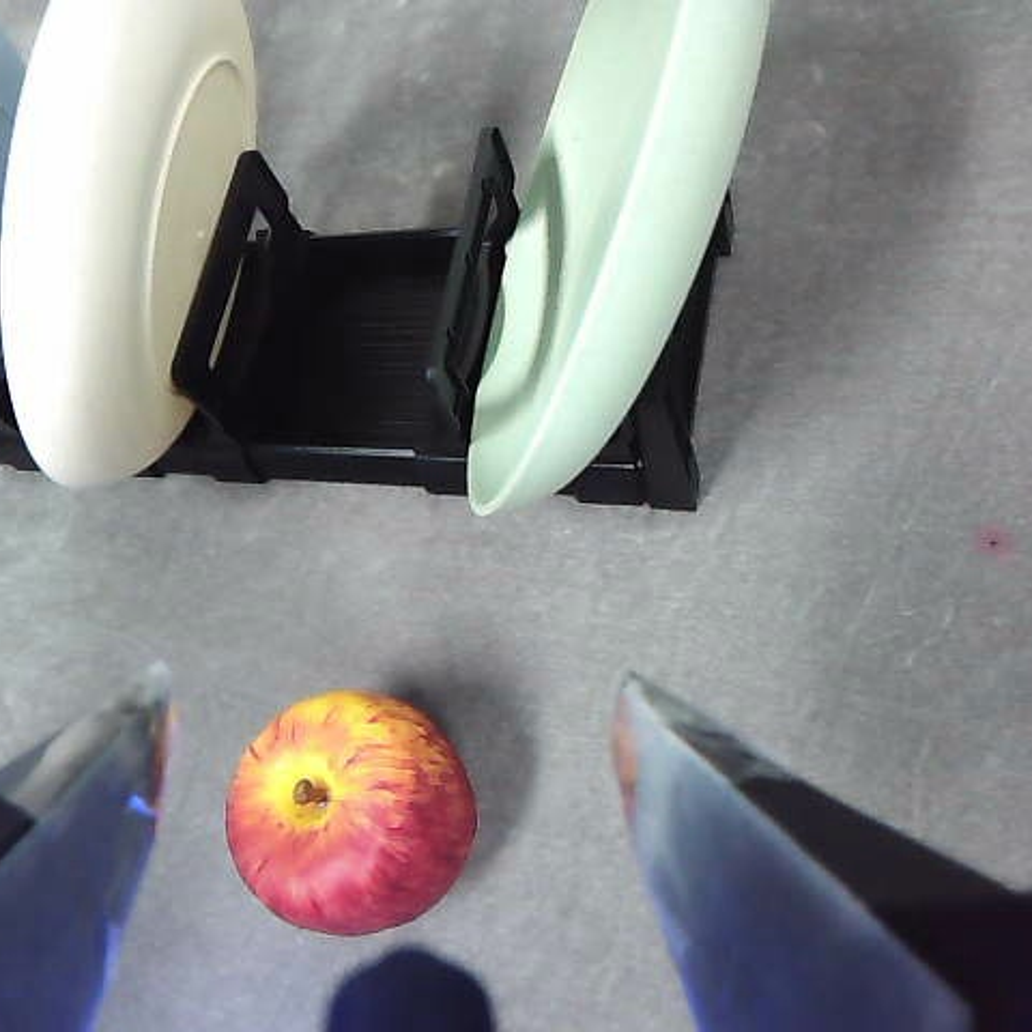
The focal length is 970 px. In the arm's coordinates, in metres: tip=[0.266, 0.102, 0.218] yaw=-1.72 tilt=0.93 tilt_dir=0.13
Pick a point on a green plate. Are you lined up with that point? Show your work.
Green plate: at (615, 239)
Where the gripper would land if it went straight down: (630, 927)
Offset right in the image ≈ 0.033 m
Offset up in the image ≈ 0.111 m
Image right, in the arm's axes = (cos(yaw), sin(yaw)) = (cos(-1.72), sin(-1.72)) = (-0.149, -0.989)
Image up, in the arm's axes = (-sin(yaw), cos(yaw)) = (0.989, -0.149)
Move = offset right × image right + offset up × image up = 0.033 × (-0.149, -0.989) + 0.111 × (0.989, -0.149) = (0.105, -0.049) m
Target = tip + move = (0.266, 0.102) + (0.105, -0.049) = (0.371, 0.053) m
Distance to move = √(0.105² + (-0.049)²) = 0.116 m
Lined up (within 0.02 m)? 0.116 ≥ 0.02, so no
